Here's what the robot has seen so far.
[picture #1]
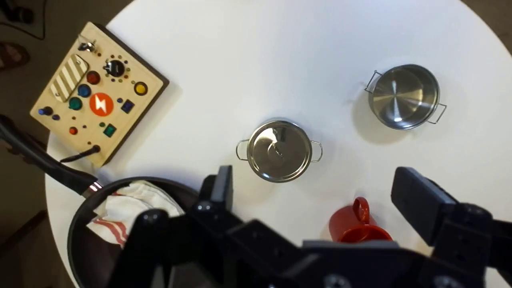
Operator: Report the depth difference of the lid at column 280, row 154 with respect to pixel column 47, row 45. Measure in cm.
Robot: -94.0 cm
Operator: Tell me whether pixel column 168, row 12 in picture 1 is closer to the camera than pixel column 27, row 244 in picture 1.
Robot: Yes
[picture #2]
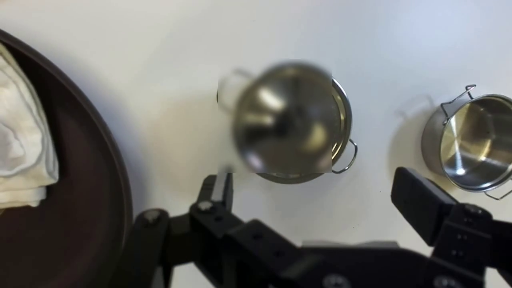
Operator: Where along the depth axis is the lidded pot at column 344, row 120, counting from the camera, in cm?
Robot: 23.9 cm
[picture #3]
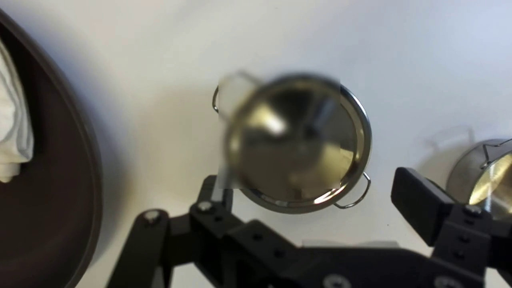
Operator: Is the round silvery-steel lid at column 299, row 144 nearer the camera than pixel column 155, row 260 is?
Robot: No
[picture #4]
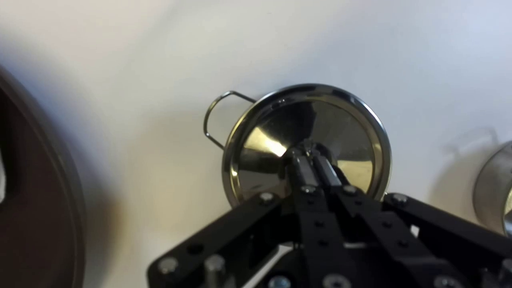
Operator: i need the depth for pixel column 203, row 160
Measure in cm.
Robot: 23.7 cm
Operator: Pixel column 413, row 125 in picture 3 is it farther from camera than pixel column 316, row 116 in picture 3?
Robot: Yes
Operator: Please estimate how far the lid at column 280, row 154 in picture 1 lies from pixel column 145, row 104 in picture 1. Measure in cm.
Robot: 23.8 cm
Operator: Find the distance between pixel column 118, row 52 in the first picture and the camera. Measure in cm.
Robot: 48.7 cm
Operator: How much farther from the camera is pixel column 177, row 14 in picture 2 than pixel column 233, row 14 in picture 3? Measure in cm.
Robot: 4.2 cm
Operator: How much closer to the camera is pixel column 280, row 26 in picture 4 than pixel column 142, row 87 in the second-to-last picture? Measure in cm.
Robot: 3.5 cm
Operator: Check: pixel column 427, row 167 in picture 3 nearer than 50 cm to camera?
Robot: Yes
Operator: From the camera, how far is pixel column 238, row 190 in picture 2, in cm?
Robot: 31.4 cm
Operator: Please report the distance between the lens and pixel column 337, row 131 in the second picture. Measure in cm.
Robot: 23.8 cm
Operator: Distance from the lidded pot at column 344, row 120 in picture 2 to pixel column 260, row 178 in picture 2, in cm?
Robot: 11.6 cm
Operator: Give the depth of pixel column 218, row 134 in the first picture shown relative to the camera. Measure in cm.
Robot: 51.9 cm
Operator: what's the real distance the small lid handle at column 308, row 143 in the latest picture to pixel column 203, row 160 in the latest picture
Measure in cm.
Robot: 9.4 cm
